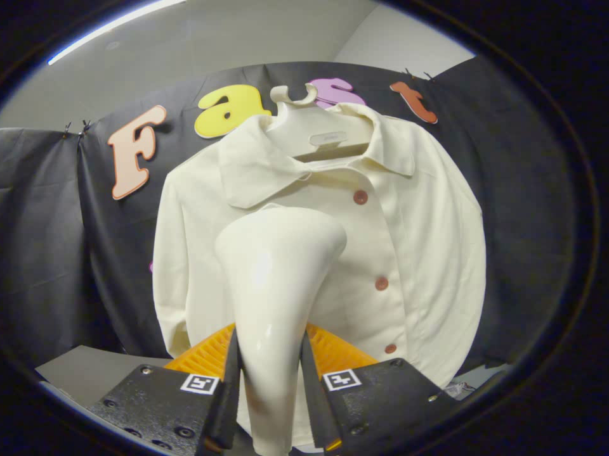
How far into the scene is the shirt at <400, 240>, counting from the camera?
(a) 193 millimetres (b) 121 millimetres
(a)
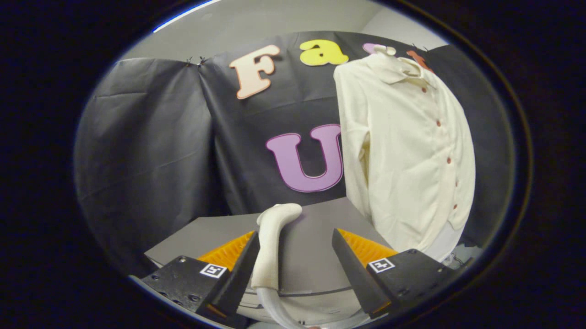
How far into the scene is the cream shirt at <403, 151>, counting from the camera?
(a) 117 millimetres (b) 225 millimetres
(b)
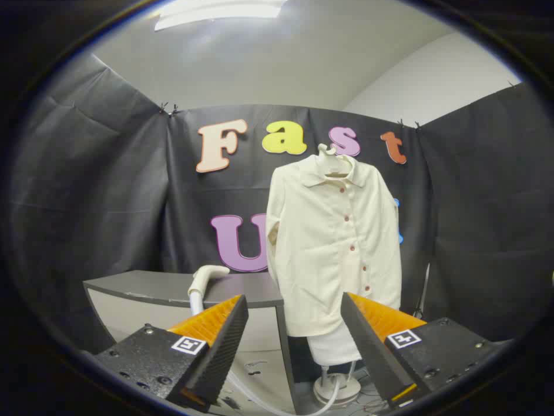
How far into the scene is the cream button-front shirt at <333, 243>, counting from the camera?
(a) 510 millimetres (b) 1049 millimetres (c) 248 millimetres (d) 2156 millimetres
(a)
